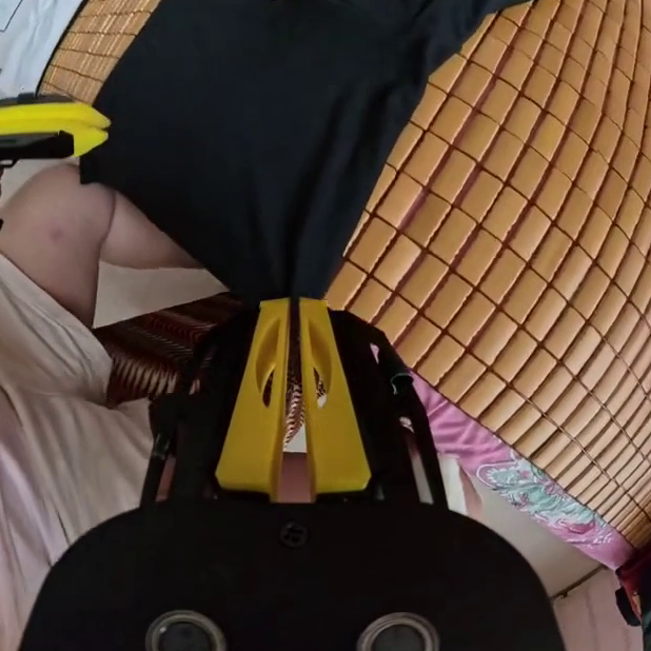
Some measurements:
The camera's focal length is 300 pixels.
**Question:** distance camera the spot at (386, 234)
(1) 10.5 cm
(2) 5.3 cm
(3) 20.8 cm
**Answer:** (3) 20.8 cm

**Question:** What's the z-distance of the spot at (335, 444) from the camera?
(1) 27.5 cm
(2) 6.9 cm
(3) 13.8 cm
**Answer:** (2) 6.9 cm

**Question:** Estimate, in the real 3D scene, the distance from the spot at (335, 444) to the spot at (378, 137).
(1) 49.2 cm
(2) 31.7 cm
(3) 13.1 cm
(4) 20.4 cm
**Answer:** (4) 20.4 cm

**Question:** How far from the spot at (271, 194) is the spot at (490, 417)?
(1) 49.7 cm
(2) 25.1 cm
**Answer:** (2) 25.1 cm

